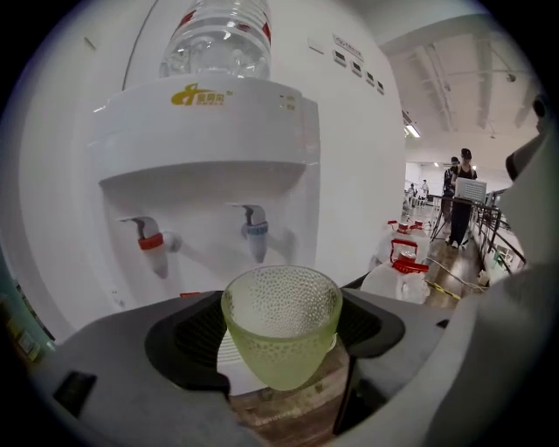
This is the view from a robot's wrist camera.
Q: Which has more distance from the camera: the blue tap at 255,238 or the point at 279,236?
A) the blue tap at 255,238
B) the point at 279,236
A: B) the point at 279,236
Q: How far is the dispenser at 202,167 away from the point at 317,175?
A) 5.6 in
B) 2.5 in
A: A) 5.6 in
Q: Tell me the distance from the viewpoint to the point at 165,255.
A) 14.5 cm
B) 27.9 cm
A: A) 14.5 cm
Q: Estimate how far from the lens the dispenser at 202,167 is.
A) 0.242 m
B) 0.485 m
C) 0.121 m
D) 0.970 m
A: C) 0.121 m
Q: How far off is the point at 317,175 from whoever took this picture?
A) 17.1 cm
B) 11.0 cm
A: A) 17.1 cm
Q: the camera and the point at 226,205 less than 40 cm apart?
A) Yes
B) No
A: A) Yes
